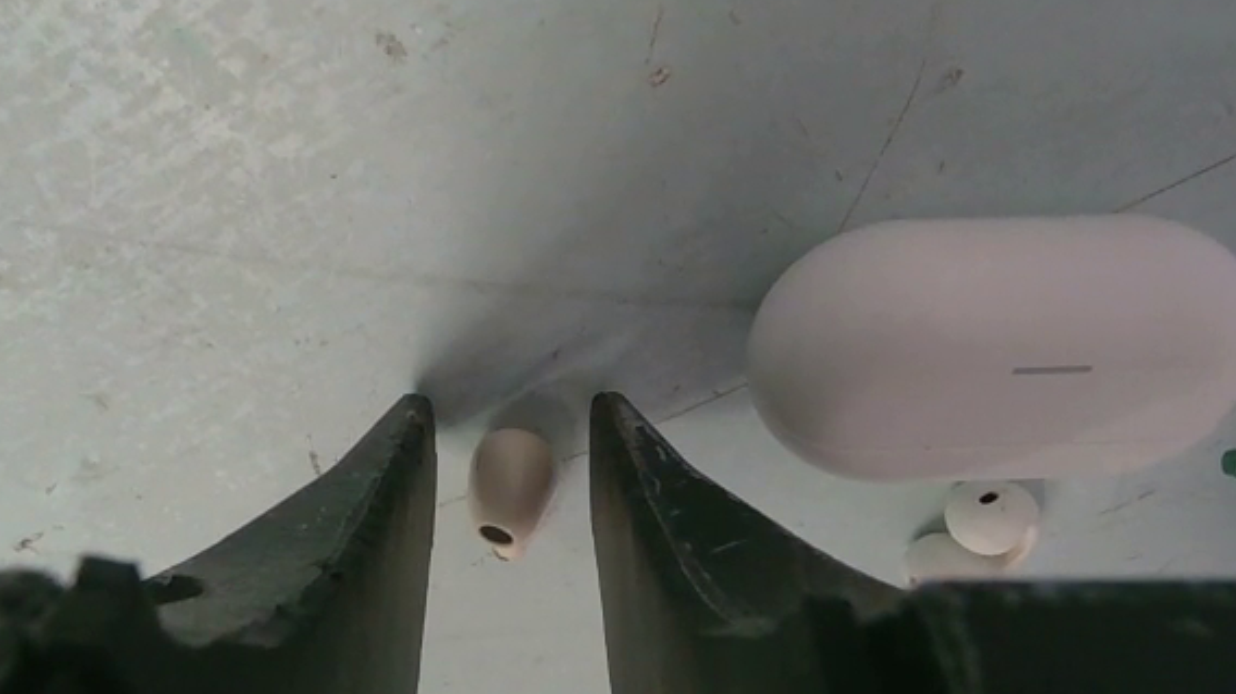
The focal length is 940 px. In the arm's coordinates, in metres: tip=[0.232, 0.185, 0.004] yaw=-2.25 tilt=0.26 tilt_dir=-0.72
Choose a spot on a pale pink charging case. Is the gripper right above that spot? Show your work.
Pale pink charging case: at (982, 349)
Where the gripper would land: (508, 409)
Error right in the image ≈ 0.060 m
Error up in the image ≈ 0.028 m
Image right, in the arm's axes = (cos(yaw), sin(yaw)) = (cos(-2.25), sin(-2.25)) = (-0.628, -0.778)
Image up, in the arm's axes = (-sin(yaw), cos(yaw)) = (0.778, -0.628)
Move = error right × image right + error up × image up = 0.060 × (-0.628, -0.778) + 0.028 × (0.778, -0.628) = (-0.016, -0.064) m
New position = tip + move = (0.232, 0.185) + (-0.016, -0.064) = (0.216, 0.121) m
Length of the move = √((-0.016)² + (-0.064)²) = 0.066 m
Lined up (within 0.02 m)? 0.066 ≥ 0.02, so no
